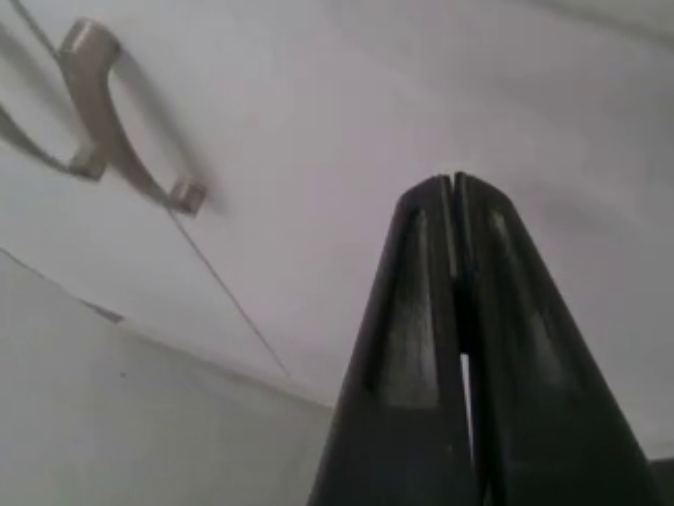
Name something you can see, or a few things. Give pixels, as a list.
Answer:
- handles [98,106]

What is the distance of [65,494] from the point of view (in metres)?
1.002

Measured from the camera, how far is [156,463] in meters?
1.004

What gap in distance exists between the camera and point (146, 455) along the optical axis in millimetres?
1009

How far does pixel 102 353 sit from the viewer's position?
3.454 ft

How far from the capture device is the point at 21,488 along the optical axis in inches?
39.74

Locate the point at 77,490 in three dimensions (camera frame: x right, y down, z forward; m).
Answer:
(-0.363, 0.335, 1.002)

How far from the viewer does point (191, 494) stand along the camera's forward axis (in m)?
0.988

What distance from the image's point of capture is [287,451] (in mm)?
995

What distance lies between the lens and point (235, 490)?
0.985m
